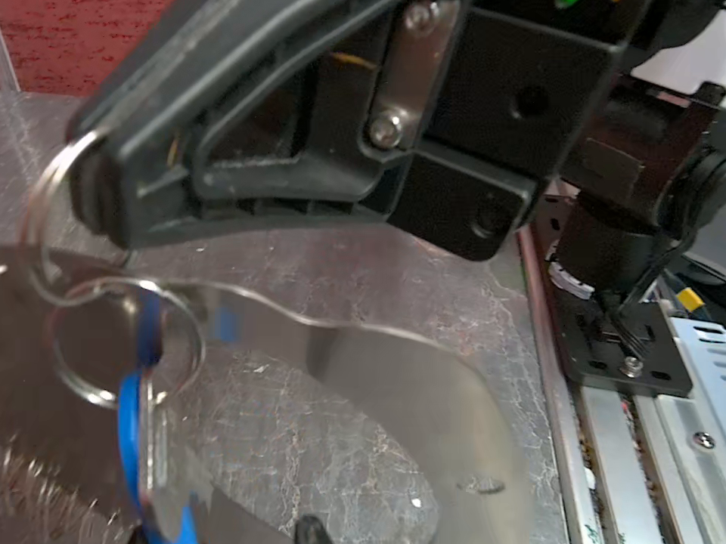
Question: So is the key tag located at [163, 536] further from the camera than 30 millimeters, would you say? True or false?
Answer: True.

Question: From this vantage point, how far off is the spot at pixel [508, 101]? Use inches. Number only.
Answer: 4.5

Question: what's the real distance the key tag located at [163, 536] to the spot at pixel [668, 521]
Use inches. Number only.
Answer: 12.8

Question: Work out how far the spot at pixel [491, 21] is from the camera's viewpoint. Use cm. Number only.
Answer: 10.9

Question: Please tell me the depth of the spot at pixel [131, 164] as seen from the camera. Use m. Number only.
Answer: 0.057

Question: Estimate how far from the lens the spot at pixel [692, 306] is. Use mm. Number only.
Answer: 452

